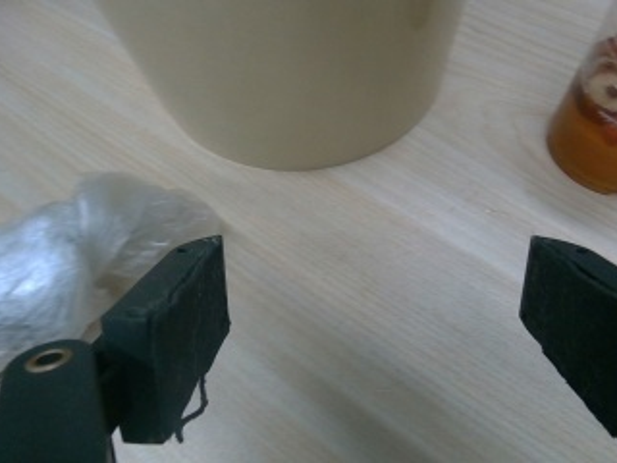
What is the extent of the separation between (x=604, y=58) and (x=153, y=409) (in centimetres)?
17.4

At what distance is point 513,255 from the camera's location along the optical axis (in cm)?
14.5

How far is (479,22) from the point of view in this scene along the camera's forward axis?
0.199 metres

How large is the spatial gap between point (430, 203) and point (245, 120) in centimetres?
7.4

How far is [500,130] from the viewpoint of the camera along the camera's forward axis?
17.0 cm

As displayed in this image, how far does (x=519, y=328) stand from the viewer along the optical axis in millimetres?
134

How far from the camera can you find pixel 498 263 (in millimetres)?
145

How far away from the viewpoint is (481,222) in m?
0.152

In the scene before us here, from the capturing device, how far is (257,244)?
15.5 cm

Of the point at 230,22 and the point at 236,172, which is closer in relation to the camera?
the point at 230,22

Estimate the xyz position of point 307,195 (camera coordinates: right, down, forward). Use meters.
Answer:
(0.000, -0.014, 0.162)

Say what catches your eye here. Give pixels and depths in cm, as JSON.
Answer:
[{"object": "crumpled plastic wrap", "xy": [33, 263], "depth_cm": 10.9}, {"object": "beige container", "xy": [284, 66], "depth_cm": 12.3}, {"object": "worktop", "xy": [363, 319], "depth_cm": 14.0}]

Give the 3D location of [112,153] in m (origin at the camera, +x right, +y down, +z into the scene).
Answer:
(-0.081, -0.032, 0.179)

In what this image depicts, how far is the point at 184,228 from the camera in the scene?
0.145 metres

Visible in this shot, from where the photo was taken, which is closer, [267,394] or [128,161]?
[267,394]

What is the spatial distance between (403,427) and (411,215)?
73mm

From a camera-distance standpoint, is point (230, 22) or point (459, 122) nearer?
point (230, 22)
